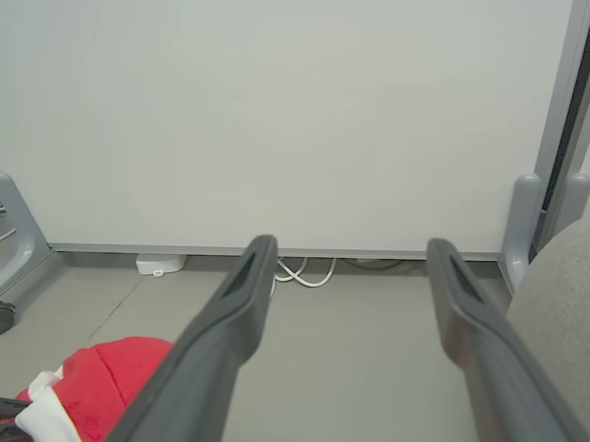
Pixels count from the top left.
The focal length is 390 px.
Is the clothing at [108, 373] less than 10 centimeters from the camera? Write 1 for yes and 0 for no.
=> 0
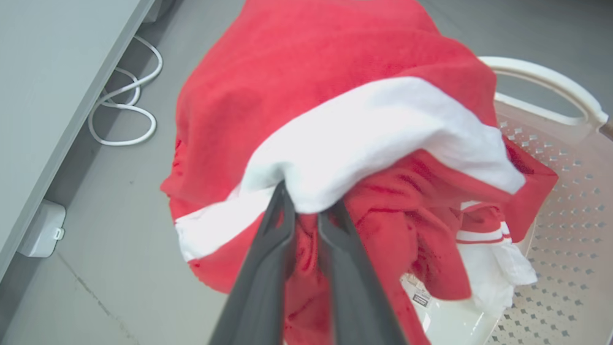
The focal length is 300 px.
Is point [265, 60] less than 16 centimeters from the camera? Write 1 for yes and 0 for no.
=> 1
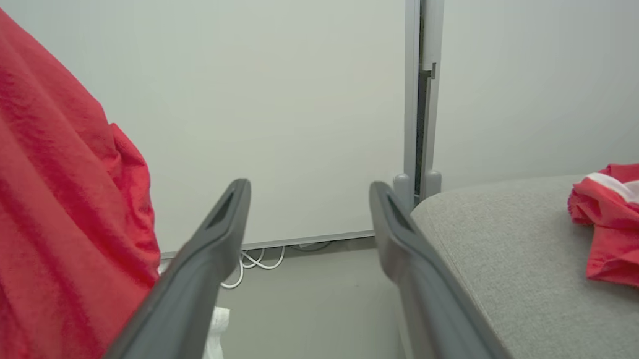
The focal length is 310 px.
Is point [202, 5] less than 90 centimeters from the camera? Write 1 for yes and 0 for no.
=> 1
